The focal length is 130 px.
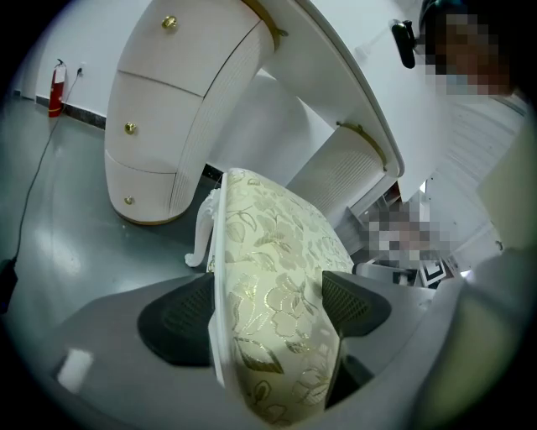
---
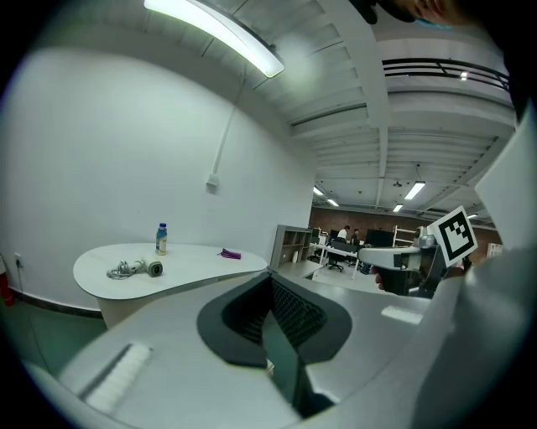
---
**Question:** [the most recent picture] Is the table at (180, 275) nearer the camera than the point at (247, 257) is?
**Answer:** yes

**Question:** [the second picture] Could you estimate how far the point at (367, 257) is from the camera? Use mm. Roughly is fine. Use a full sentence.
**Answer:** The camera is separated from the point at (367, 257) by 159 millimetres.

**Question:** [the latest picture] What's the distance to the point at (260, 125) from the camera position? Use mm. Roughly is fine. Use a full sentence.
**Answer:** Seen from the camera, the point at (260, 125) lies at a depth of 1377 millimetres.

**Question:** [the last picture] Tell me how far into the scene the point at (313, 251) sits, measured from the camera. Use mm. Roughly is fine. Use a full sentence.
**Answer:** The point at (313, 251) has a depth from the camera of 4853 millimetres.

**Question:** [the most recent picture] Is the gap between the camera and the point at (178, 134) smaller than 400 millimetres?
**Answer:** no

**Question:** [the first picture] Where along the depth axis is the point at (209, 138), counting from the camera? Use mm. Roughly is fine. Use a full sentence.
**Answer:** The point at (209, 138) is at a depth of 342 millimetres.

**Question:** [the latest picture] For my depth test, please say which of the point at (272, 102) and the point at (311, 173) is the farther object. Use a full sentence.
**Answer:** Measured from the camera, the farther of the point at (272, 102) and the point at (311, 173) is the point at (311, 173).

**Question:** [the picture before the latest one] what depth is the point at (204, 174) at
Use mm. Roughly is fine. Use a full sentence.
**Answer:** Seen from the camera, the point at (204, 174) lies at a depth of 850 millimetres.

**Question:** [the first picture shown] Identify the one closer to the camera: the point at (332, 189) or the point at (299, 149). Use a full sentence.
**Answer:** Weighing the point at (332, 189) against the point at (299, 149) for camera distance, the nearer is the point at (332, 189).

